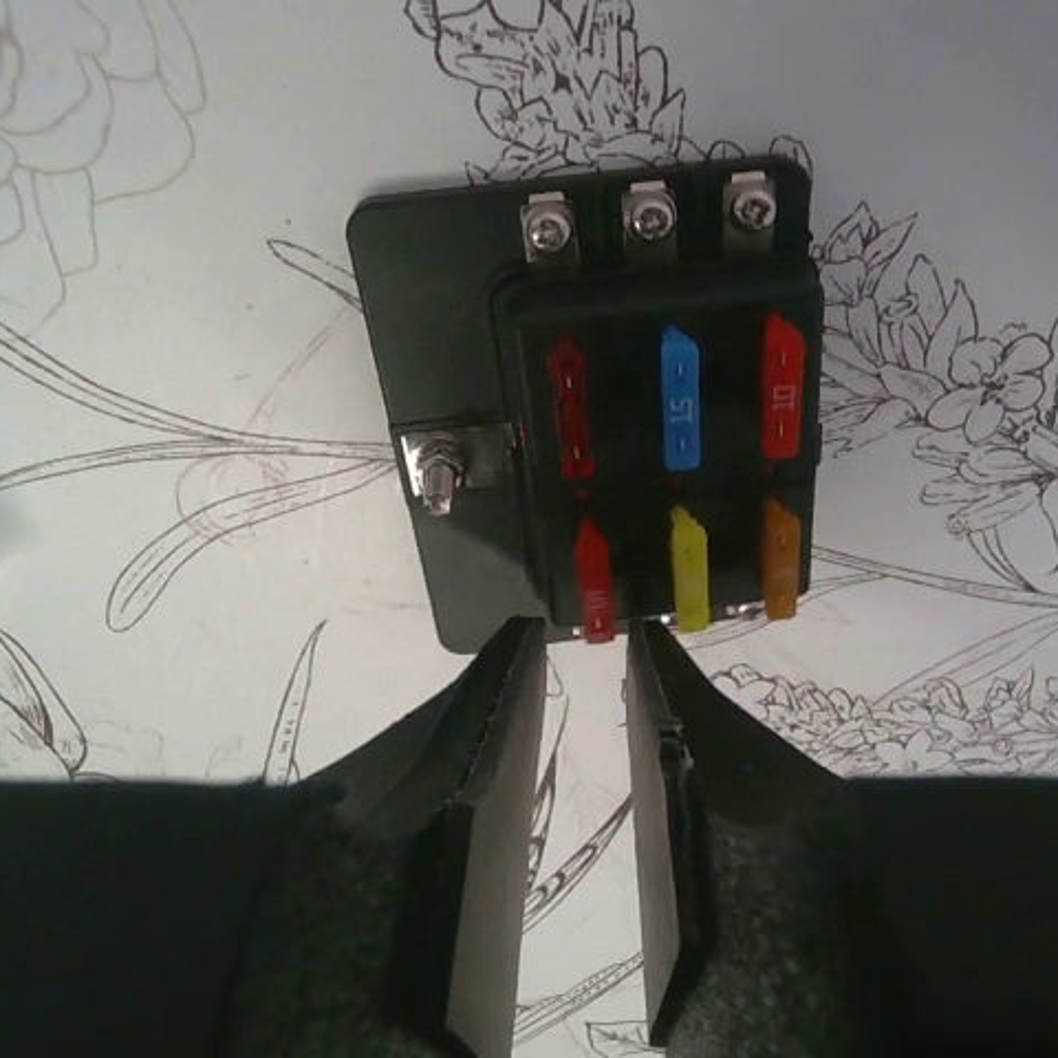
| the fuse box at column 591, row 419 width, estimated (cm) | 7.1 |
